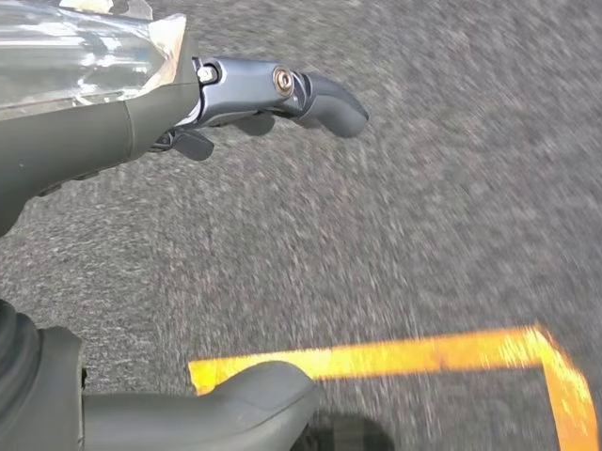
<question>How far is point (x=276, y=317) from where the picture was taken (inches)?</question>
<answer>26.8 inches</answer>
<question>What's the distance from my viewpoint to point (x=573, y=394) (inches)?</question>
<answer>21.9 inches</answer>
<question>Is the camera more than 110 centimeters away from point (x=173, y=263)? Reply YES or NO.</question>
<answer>NO</answer>
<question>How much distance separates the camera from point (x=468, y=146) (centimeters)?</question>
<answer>63.6 centimeters</answer>
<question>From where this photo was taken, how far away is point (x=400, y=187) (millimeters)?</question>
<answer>655 millimeters</answer>
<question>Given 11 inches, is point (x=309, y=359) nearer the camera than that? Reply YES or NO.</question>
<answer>NO</answer>
